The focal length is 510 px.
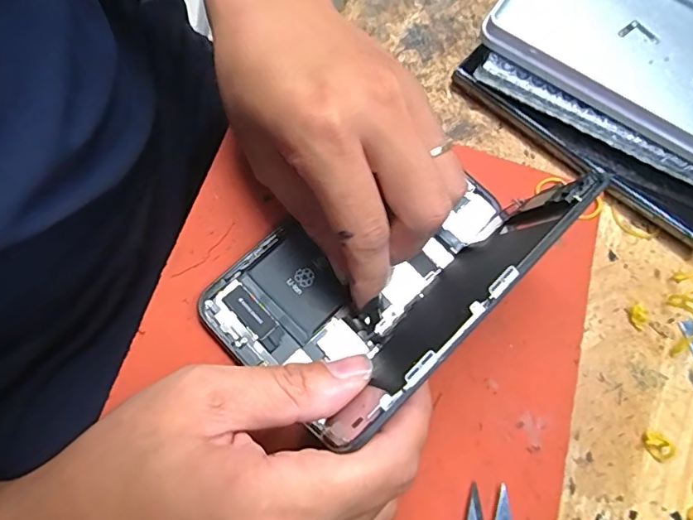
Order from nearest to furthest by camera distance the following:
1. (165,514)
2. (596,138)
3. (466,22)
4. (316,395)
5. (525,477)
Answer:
(165,514) < (316,395) < (525,477) < (596,138) < (466,22)

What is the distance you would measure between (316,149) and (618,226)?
0.19 m

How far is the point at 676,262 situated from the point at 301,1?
9.18 inches

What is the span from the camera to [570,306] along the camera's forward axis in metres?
0.27

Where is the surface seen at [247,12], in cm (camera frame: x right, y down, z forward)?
(-4.3, -10.7, 21.8)

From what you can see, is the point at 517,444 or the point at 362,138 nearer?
the point at 362,138

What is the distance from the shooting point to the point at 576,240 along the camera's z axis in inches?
10.87

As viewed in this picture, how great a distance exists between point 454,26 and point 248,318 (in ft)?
0.73

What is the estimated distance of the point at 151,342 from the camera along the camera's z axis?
23.2cm

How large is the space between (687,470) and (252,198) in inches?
9.63

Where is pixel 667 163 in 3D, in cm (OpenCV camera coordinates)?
(16.8, -5.1, 27.7)

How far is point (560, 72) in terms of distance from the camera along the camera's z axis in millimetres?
273

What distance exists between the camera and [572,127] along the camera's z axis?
284 millimetres

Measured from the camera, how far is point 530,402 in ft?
0.79

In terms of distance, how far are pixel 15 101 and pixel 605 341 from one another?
321mm

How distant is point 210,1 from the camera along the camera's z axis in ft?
0.74

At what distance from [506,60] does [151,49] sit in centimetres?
28.4

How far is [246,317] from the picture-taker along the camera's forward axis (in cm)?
23.6

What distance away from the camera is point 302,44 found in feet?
0.68

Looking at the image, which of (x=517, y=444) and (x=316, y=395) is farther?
(x=517, y=444)

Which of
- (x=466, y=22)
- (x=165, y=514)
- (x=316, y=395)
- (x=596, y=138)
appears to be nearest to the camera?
(x=165, y=514)

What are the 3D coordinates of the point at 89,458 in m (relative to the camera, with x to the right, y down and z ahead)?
(-0.082, 0.063, 0.160)

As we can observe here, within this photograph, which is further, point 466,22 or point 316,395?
point 466,22
